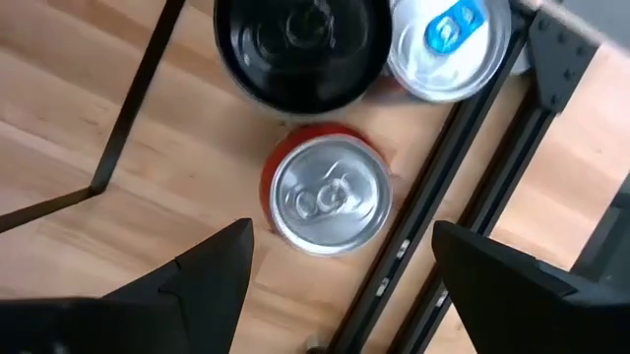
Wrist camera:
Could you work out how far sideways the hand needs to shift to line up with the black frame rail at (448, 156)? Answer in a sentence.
I need to move sideways to line up with the black frame rail at (448, 156), and the move is 9.5 cm right.
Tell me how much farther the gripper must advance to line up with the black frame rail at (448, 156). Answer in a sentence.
The axial distance from the jaws to the black frame rail at (448, 156) is 15.9 cm.
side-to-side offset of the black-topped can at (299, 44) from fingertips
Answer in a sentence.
The TCP must translate sideways to align with the black-topped can at (299, 44), by 1.7 cm left.
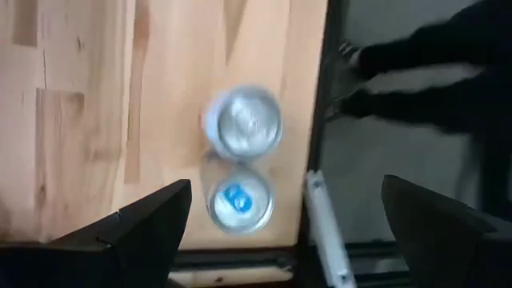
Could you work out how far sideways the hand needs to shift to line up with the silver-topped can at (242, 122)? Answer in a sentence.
I need to move sideways to line up with the silver-topped can at (242, 122), and the move is 2.2 cm left.
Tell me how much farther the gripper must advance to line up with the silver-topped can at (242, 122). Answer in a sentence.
The axial distance from the jaws to the silver-topped can at (242, 122) is 10.0 cm.
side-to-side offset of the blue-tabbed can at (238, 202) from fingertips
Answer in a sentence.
The TCP must translate sideways to align with the blue-tabbed can at (238, 202), by 2.5 cm left.
